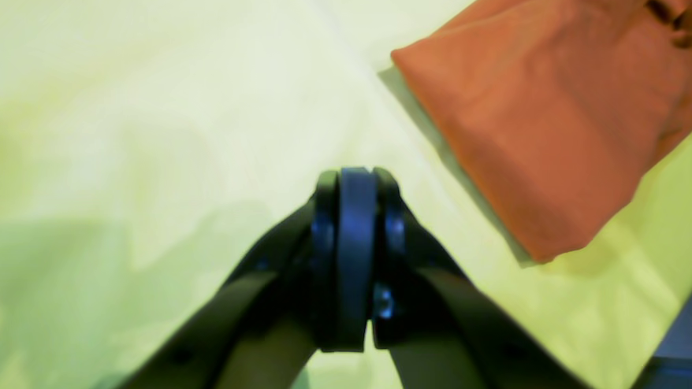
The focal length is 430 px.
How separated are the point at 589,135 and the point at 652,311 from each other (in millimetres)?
107

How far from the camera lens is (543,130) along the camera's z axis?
23.4 centimetres

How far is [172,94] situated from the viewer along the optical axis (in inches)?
7.26

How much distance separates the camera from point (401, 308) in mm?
93

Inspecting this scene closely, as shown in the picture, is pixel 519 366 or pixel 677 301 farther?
pixel 677 301

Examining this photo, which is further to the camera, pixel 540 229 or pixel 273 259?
pixel 540 229

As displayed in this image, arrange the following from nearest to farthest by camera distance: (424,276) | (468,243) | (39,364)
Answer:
(424,276) < (39,364) < (468,243)

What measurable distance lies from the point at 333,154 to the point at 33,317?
0.132 m

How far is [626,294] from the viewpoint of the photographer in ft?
0.768

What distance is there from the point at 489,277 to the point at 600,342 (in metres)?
0.074

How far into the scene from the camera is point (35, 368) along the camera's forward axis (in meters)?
0.144

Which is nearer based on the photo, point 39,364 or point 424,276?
point 424,276

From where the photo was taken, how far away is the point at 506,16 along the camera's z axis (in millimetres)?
239

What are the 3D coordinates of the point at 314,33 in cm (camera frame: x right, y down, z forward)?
(-1.5, -7.8, 21.4)

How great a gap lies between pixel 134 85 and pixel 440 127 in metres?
0.140

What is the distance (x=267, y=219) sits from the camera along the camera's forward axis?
0.600 ft

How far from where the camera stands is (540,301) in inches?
8.45

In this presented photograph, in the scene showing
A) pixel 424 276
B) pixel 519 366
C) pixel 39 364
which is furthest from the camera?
pixel 39 364

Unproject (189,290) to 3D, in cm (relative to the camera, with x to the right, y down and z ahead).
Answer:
(-6.1, 3.8, 16.6)

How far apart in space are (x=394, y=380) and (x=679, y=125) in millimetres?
254

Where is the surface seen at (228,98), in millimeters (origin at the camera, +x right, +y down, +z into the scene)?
(-52, -42, 192)

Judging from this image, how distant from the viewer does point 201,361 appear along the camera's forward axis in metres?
0.061

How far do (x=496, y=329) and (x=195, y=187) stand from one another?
14.2 centimetres
